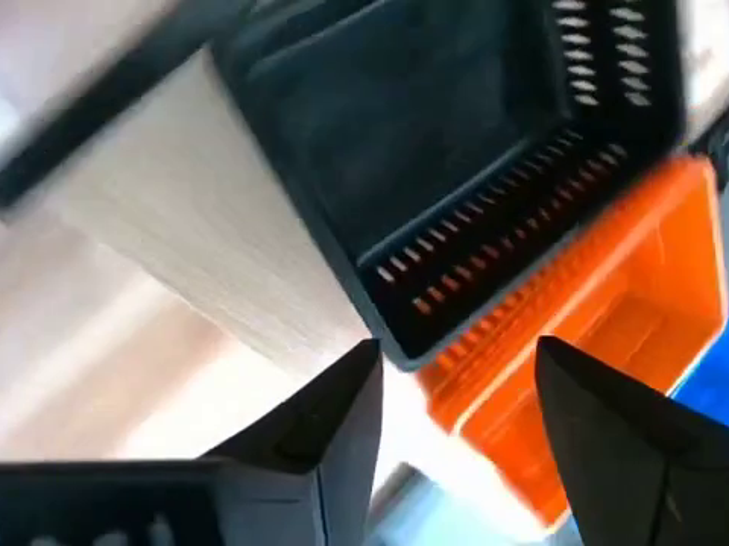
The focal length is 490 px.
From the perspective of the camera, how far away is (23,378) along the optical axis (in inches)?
12.18

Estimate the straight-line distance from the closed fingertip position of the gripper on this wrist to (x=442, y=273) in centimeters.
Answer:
10.6

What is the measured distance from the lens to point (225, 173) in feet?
0.569

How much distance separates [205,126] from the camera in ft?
0.542

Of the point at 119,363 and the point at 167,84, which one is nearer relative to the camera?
the point at 167,84

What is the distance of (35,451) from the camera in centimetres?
32.8

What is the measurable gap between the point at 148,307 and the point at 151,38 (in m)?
0.228

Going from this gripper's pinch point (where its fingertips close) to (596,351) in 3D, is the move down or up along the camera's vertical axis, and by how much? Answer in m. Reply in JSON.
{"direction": "down", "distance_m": 0.030}

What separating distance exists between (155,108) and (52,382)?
0.764ft

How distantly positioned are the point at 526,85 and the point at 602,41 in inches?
1.50

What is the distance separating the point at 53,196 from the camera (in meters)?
0.154

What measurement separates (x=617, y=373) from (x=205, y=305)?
5.81 inches

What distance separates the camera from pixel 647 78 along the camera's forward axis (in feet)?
0.654

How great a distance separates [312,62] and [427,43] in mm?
52

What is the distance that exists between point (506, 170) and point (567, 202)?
0.115ft

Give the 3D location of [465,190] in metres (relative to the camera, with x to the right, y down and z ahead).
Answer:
(0.049, -0.040, 0.233)

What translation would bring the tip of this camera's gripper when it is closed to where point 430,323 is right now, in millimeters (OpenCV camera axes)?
(4, 1, 91)

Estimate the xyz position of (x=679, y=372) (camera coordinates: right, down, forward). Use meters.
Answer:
(0.179, 0.056, 0.260)

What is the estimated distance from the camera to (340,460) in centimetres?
6.8

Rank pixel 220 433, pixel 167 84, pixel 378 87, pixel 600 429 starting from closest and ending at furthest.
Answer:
1. pixel 600 429
2. pixel 167 84
3. pixel 378 87
4. pixel 220 433

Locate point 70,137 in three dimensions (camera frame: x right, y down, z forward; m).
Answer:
(-0.070, -0.033, 0.127)

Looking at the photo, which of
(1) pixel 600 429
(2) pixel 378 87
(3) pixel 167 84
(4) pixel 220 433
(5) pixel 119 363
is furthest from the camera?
(4) pixel 220 433

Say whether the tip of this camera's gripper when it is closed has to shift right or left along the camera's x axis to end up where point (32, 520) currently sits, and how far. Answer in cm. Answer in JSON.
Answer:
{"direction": "left", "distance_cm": 4.7}

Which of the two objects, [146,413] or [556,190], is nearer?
[556,190]

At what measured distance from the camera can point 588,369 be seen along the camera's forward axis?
0.083 meters

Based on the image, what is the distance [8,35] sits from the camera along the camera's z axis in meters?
0.252
